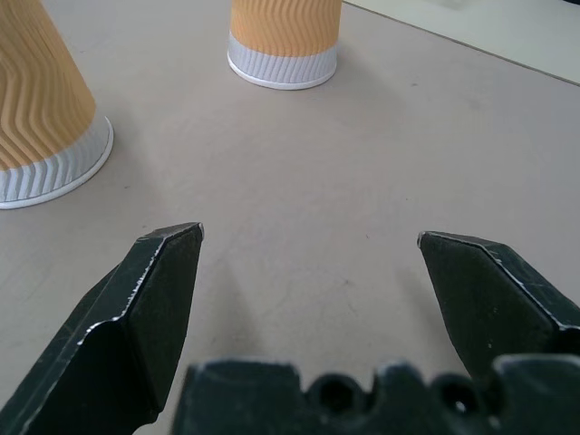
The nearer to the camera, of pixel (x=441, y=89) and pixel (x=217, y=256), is pixel (x=217, y=256).
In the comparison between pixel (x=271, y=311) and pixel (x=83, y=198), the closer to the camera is pixel (x=271, y=311).
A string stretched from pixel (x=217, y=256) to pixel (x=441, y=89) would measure 18.9 centimetres.
